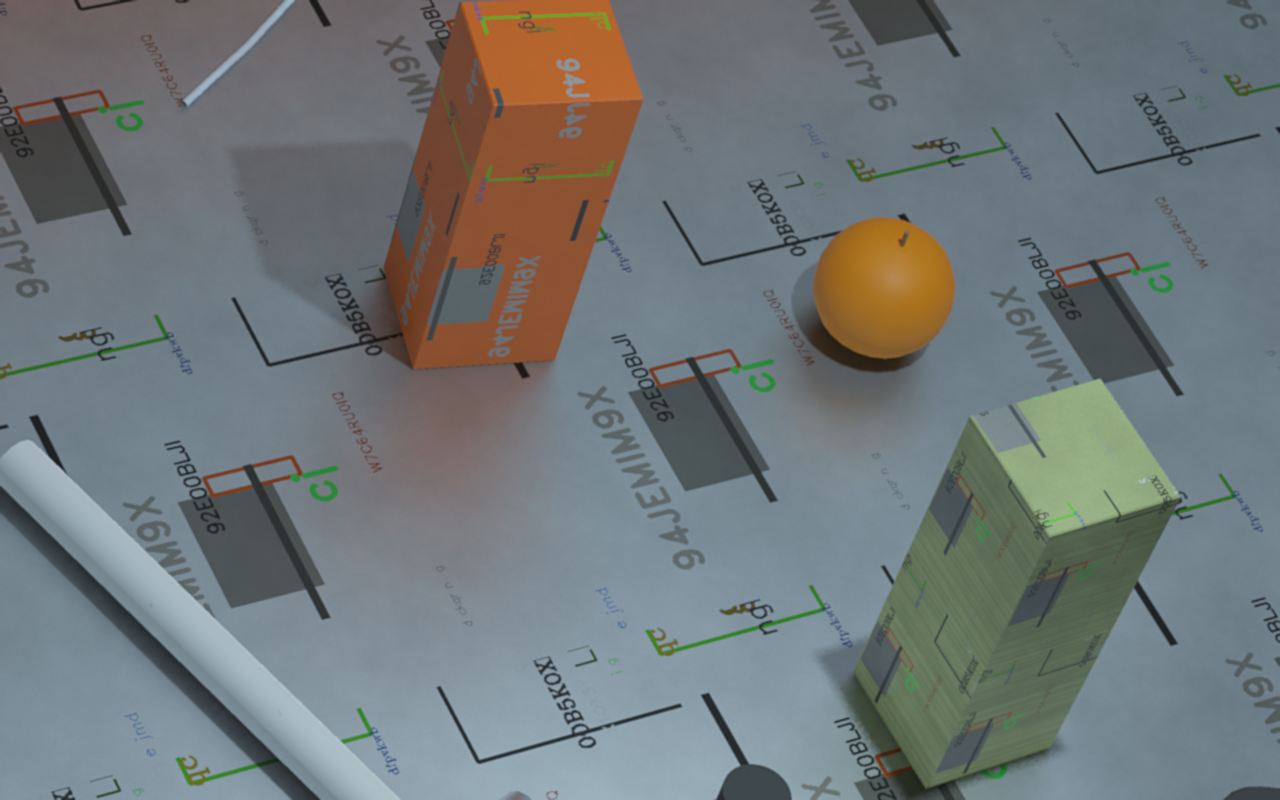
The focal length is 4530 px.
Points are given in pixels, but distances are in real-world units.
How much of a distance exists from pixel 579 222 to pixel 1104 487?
0.308 m

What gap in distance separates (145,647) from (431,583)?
145 mm

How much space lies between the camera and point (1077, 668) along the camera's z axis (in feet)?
6.913

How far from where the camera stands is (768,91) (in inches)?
94.50

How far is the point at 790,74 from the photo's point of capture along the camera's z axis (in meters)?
2.412

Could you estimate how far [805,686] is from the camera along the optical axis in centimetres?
215.4

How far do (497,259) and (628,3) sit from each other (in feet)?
0.964

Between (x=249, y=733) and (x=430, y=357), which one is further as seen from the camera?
(x=430, y=357)

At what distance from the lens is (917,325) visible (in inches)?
88.91

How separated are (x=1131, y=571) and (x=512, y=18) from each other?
1.267ft

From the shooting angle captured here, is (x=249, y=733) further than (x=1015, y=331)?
No

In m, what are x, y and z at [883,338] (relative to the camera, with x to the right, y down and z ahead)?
(0.122, -0.031, 2.260)

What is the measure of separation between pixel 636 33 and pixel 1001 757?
480mm

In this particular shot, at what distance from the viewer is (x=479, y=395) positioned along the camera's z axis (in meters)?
2.221

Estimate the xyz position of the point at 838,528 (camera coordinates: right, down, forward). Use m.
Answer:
(0.097, 0.063, 2.221)

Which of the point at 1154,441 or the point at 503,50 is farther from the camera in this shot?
the point at 1154,441

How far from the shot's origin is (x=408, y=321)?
7.296ft

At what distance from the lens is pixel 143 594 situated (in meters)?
2.070

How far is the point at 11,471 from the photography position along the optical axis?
6.888 ft

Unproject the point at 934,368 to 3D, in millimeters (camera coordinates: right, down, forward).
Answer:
(150, -16, 2302)

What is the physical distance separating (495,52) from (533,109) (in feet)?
0.113
